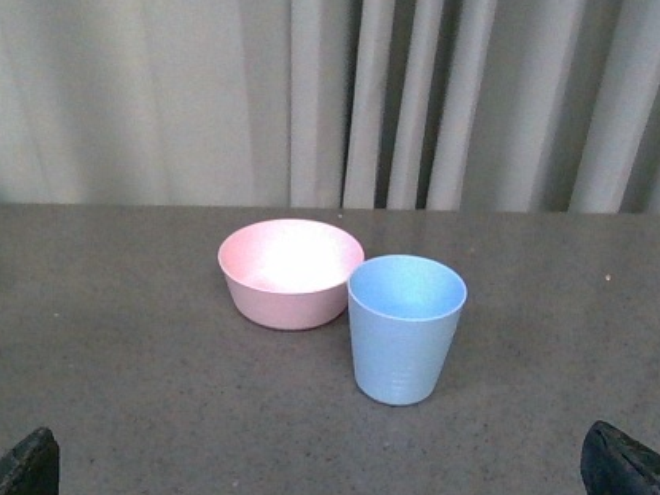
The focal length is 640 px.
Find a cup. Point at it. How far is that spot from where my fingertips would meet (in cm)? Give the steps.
Where the fingertips would meet: at (315, 442), depth ≈ 10.0 cm
Cup: at (409, 300), depth ≈ 45.1 cm
Ahead = object depth - fingertip depth = 45.1 - 10.0 = 35.1 cm
Right of the fingertips ≈ 9.4 cm
Down from the fingertips ≈ -2.3 cm
Straight-line distance = √(ahead² + right² + down²) = √(35.1² + 9.4² + (-2.3)²) = 36.4 cm
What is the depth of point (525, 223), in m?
0.67
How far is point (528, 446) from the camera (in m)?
0.41
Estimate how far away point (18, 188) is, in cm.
73.5
